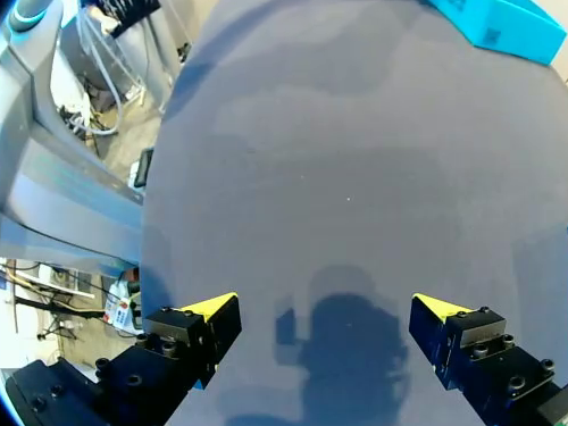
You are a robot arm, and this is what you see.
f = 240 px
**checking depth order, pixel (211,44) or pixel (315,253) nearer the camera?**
pixel (315,253)

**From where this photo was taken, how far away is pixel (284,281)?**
25.0 centimetres

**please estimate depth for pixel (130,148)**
160.9 centimetres

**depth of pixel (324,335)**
22.3 centimetres

